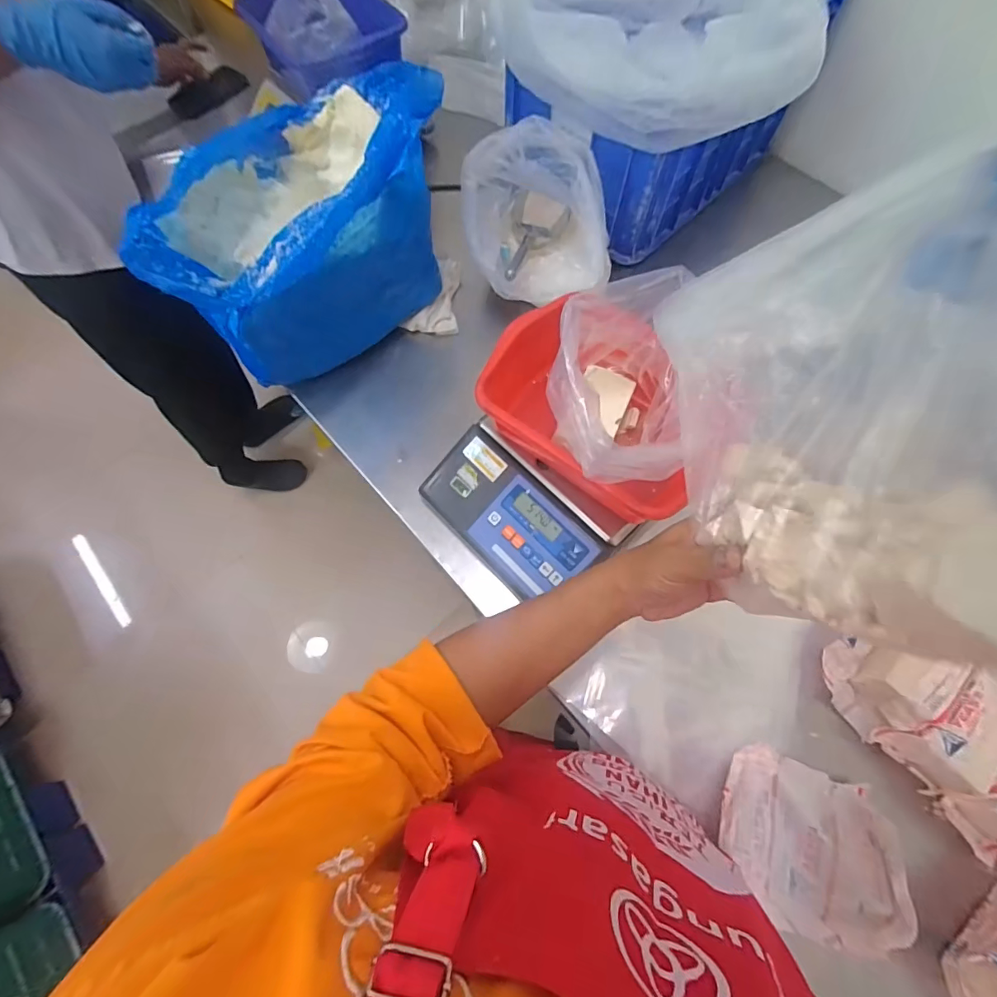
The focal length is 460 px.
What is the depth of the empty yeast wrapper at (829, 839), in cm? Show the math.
Opposite edges: (737, 752), (912, 945)
True span ≈ 27.5 cm
Apparent span = sqrt((912 - 737)^2 + (945 - 752)^2) = 261 px
Distance from the camera = focal length * true span / apparent span = 460 * 27.5 / 261 = 48.5 cm
